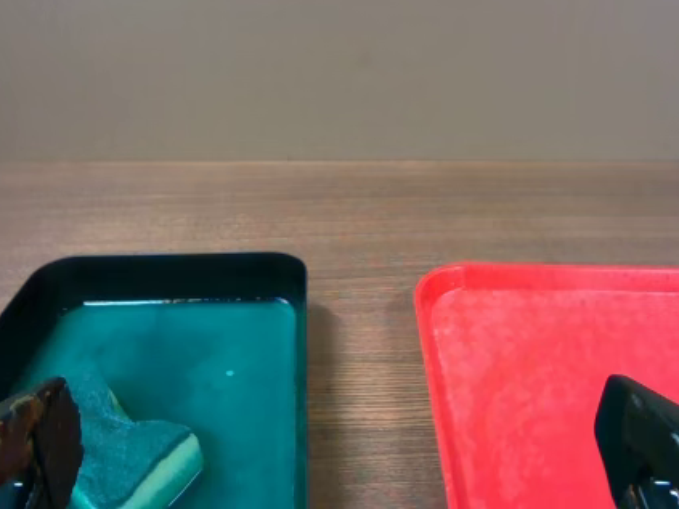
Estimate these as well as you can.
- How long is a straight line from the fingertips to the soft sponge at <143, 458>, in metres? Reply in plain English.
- Straight-line range from the fingertips to the soft sponge at <143, 458>: 0.180 metres.
